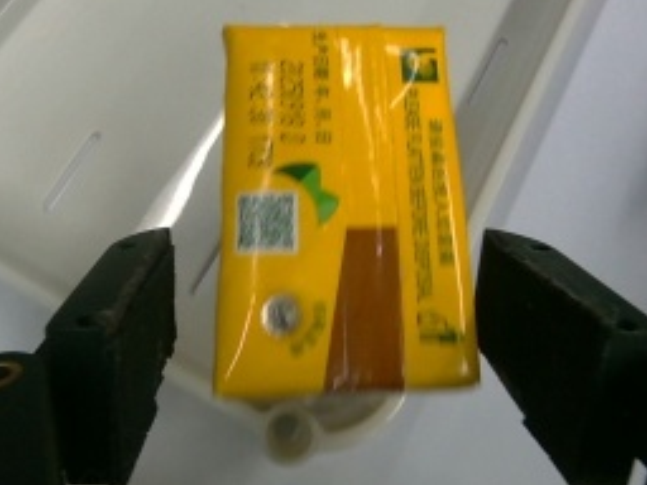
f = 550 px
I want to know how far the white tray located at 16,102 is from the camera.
21.3 centimeters

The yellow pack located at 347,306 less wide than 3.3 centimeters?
no

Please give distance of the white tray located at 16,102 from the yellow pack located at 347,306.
17.6 centimeters

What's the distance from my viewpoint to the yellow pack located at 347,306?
9.4 centimeters

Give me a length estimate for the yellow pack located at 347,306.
6.7 centimeters

